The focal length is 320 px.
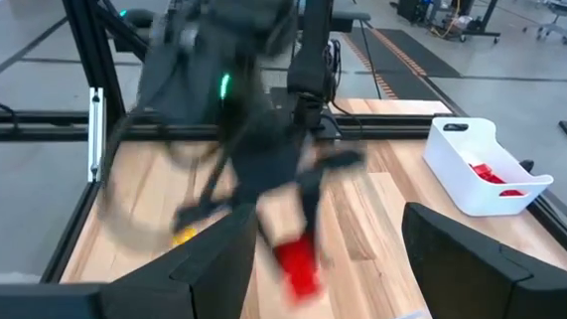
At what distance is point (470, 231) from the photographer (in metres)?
0.08

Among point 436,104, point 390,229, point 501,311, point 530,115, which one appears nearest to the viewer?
point 501,311

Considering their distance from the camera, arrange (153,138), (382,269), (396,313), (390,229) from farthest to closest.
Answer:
1. (153,138)
2. (390,229)
3. (382,269)
4. (396,313)

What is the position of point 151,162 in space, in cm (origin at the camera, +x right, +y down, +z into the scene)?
(-22.9, 0.5, 56.8)

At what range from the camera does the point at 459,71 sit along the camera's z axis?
11.316 feet

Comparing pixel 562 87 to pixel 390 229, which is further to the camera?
pixel 562 87

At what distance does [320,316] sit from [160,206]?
11.13 inches

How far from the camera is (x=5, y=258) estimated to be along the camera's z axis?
40.7 cm

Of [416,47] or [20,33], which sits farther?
[416,47]

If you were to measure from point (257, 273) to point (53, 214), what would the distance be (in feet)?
1.00

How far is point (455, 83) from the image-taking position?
10.320 ft

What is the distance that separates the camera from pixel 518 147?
2.35 m

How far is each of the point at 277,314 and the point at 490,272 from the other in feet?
1.17

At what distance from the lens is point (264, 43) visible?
0.27 metres

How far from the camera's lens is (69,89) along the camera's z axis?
2.38 metres

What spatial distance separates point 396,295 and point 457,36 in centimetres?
507.5

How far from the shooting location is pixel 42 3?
375.1 centimetres

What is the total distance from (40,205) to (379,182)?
0.54 metres

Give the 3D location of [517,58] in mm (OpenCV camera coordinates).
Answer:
(3068, -1327, 4003)

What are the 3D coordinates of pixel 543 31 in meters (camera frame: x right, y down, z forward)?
(4.164, -2.053, 4.872)

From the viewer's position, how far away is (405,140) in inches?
27.23

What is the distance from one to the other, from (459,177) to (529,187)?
10.5 cm

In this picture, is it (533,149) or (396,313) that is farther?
(533,149)
